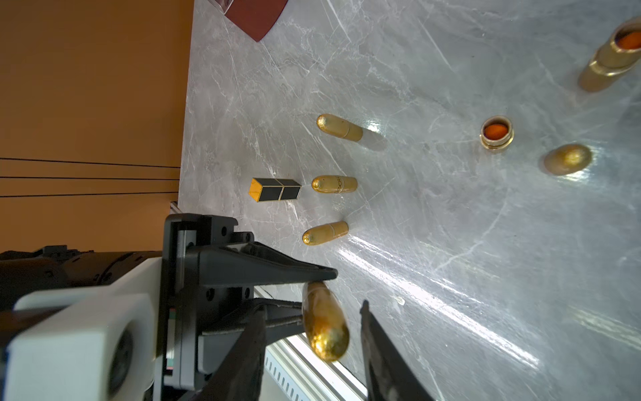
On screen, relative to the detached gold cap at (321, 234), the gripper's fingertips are lower.
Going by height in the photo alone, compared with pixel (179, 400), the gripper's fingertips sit higher.
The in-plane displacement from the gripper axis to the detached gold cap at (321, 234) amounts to 7 mm to the right and 58 mm down.
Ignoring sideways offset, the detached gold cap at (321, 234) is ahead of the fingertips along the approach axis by 142 mm.
